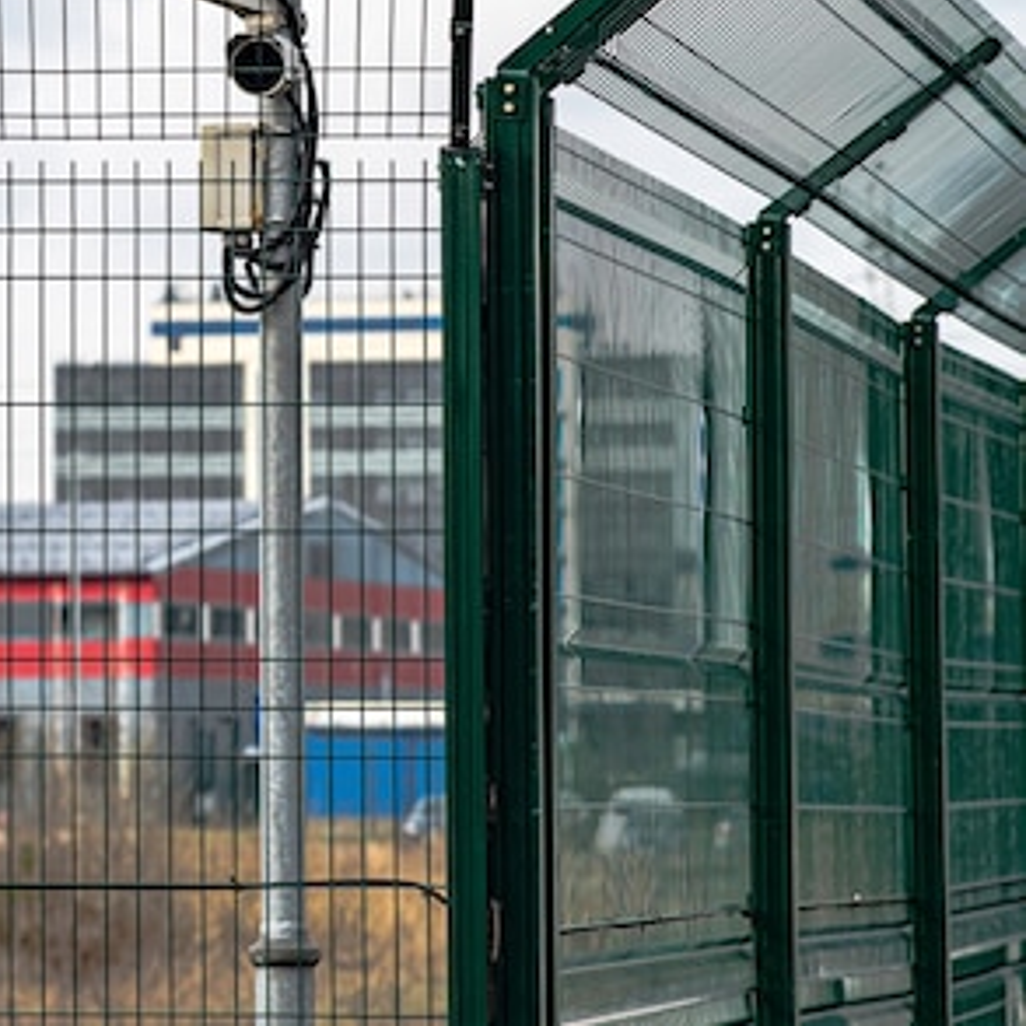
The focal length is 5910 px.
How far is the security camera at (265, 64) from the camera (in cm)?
1495.7
